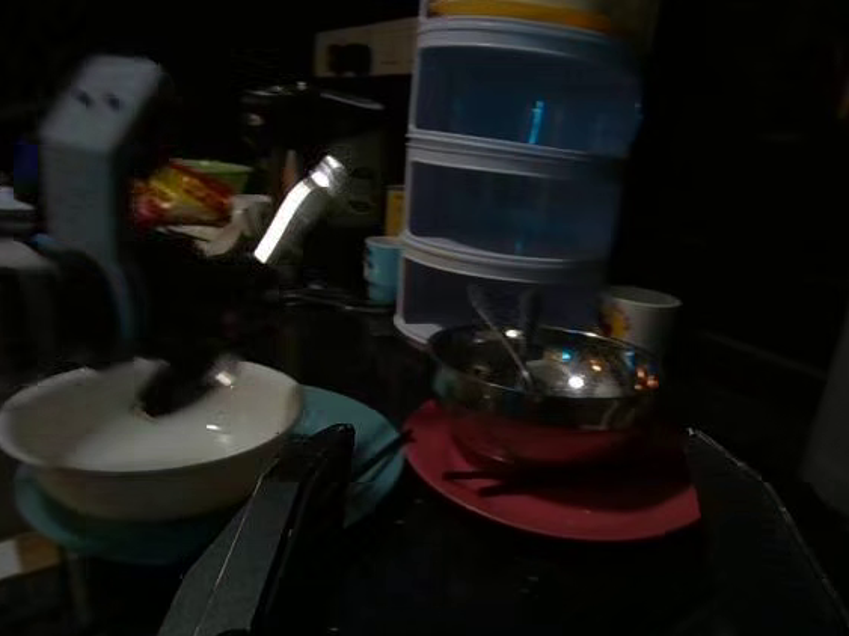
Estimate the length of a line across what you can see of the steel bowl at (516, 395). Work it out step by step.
Real size ≈ 13.7 cm
Edges: (437, 394), (654, 398)
Size in the image = √((654 − 437)² + (398 − 394)²) = 217 px
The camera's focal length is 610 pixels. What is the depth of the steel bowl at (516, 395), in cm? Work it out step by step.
Distance from the camera = focal length × real size ÷ size in the image = 610 × 13.7 ÷ 217 = 38.5 cm
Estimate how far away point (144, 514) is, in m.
0.289
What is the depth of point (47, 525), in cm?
29.9
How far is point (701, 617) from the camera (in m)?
0.314
